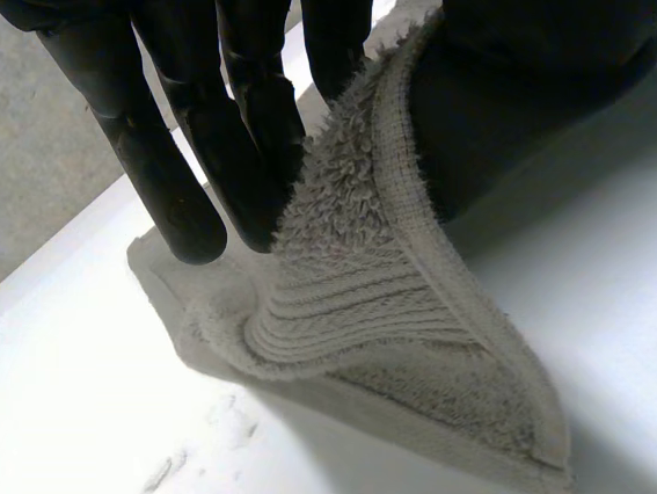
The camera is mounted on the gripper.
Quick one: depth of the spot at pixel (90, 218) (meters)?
About 0.617 m from the camera.

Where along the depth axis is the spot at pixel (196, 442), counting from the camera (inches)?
Close to 8.3 in.

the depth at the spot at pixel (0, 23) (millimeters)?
About 564 mm from the camera.

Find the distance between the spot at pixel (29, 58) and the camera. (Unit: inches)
Its depth is about 23.1 in.

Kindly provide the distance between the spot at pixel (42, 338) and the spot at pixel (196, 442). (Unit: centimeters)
Around 28.3 cm.

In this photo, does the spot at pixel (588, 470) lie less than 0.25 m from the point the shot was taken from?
Yes.

